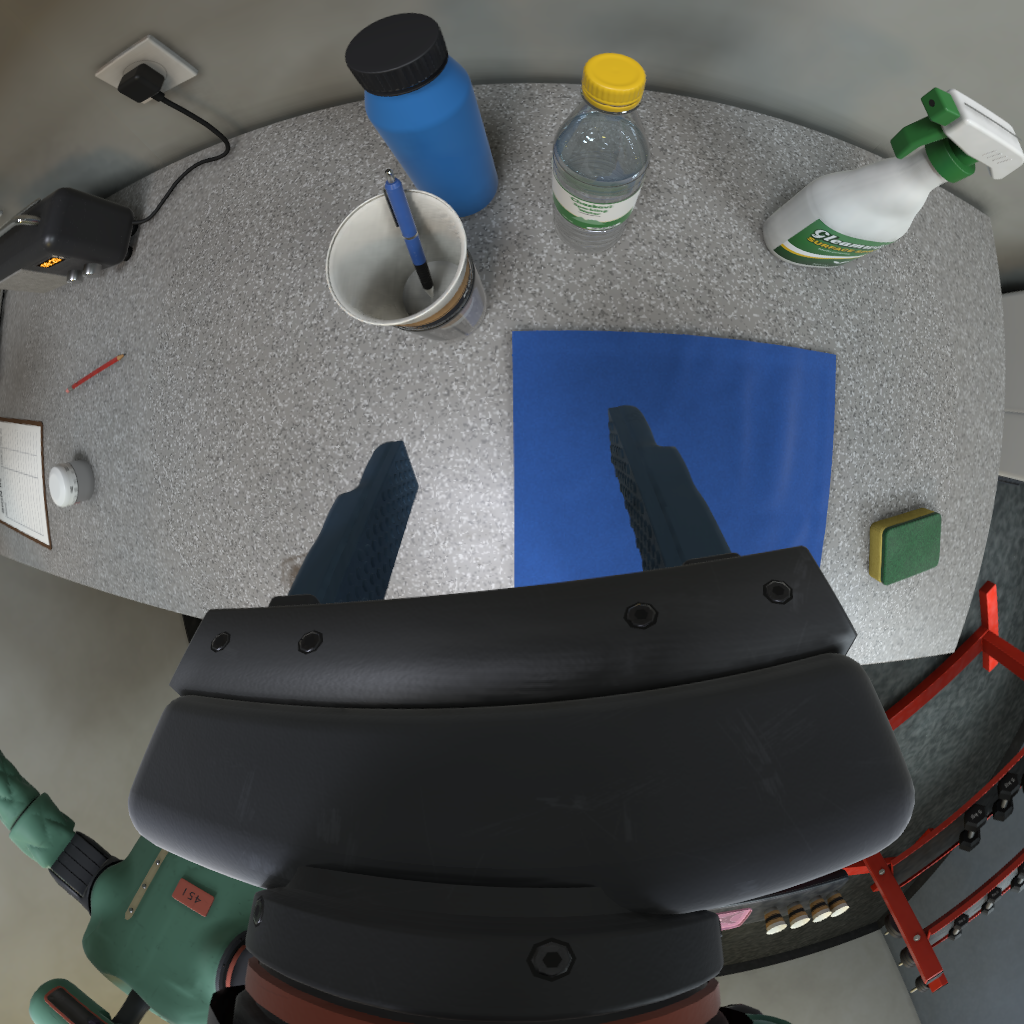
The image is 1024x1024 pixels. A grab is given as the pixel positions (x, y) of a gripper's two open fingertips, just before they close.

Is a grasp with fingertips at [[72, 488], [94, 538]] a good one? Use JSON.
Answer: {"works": false, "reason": "finger_hits_object"}

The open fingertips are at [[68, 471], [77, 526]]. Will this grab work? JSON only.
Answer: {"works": false, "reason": "finger_hits_object"}

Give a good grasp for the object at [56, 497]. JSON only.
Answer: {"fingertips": [[68, 454], [77, 510]]}

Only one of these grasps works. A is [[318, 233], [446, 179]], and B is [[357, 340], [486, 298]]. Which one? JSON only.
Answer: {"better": "A", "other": "slips"}

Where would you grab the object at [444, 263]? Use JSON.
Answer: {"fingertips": [[318, 252], [447, 190]]}

